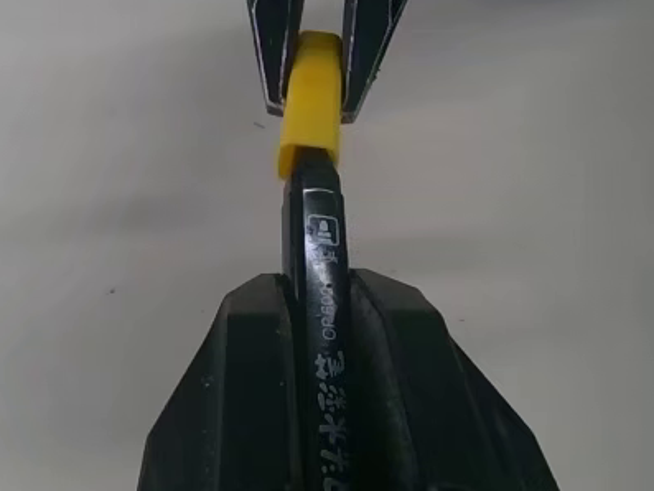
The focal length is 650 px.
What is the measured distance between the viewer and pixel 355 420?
7.8cm

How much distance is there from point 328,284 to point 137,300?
0.11m

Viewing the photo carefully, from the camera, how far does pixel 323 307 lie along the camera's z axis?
0.289 feet

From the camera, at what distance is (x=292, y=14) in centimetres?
12.3

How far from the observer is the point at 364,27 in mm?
126

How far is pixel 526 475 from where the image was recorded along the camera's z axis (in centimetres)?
6.4

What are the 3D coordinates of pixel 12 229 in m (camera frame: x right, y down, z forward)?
(-0.103, -0.005, 0.202)

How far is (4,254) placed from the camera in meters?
0.20

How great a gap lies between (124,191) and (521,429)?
16.9cm

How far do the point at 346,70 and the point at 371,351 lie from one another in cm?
6.8

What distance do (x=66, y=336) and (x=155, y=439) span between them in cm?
12.4

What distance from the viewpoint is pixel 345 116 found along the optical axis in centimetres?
12.7

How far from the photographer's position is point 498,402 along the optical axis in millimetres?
69

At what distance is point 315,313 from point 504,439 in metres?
0.03

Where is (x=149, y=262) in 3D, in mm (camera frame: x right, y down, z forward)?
(-53, 5, 189)

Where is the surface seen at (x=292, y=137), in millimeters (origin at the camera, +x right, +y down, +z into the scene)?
(-6, -18, 110)

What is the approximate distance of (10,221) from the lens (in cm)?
20.5

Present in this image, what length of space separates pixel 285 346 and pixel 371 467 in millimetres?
16
